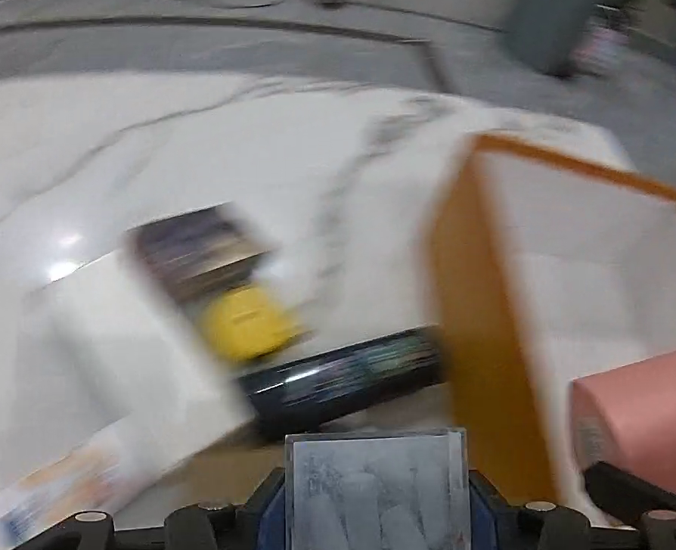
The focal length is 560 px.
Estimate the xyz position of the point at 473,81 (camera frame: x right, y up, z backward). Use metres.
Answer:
(0.371, 0.555, -1.504)

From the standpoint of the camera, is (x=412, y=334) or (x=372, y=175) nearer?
(x=412, y=334)

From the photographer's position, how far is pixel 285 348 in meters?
0.37

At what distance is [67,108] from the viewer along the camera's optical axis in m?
0.49

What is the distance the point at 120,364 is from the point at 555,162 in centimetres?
32.8

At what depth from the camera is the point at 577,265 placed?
48.9cm

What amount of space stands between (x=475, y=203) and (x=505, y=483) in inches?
6.90

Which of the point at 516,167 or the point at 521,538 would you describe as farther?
the point at 516,167

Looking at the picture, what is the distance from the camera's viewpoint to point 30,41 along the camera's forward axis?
1249mm

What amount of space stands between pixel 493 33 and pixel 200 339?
1.75 meters

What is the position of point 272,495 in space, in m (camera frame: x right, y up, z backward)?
(-0.015, -0.049, -0.119)

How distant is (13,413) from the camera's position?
1.009 feet

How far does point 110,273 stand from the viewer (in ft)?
1.15

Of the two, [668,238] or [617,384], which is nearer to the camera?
[617,384]

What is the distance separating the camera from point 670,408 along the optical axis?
16.2 cm

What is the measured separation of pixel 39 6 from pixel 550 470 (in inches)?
68.30

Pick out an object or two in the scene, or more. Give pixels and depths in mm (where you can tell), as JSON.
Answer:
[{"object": "dark box", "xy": [197, 253], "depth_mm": 359}, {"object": "orange bin", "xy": [593, 296], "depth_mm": 474}, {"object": "clear box", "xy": [377, 517]}]

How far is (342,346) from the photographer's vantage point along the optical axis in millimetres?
361
